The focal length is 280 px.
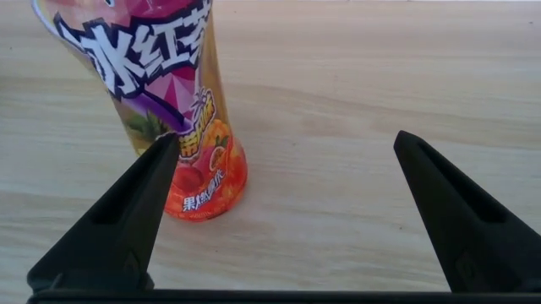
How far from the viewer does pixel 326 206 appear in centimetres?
18.2

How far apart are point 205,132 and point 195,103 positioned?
20 mm

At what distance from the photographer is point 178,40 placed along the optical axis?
9.2 centimetres

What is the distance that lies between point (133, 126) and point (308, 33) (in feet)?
0.95

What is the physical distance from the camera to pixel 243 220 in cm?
17.8

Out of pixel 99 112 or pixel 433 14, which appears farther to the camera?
pixel 433 14

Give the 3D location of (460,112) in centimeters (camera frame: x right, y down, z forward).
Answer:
(17.1, -3.6, 23.7)

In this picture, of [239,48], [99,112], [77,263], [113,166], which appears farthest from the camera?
[239,48]

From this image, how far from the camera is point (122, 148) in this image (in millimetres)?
227

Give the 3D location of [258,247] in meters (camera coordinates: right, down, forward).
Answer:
(-0.005, 0.057, 0.166)

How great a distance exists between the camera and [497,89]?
10.05 inches

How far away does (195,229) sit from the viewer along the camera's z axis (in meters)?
0.18

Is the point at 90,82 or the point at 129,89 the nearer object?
the point at 129,89

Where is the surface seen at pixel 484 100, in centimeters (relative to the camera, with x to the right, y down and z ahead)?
(20.0, -4.9, 24.6)

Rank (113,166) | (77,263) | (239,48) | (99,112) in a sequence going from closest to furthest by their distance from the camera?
(77,263) → (113,166) → (99,112) → (239,48)

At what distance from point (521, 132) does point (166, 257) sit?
0.930 ft

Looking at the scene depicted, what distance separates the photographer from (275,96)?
0.26 m

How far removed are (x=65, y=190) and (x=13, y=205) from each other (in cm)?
3.4

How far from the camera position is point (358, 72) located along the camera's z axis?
28.4cm

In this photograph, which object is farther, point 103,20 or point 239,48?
point 239,48

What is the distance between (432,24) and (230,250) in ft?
1.22

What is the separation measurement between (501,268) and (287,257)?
111mm

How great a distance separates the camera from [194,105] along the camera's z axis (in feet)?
0.39
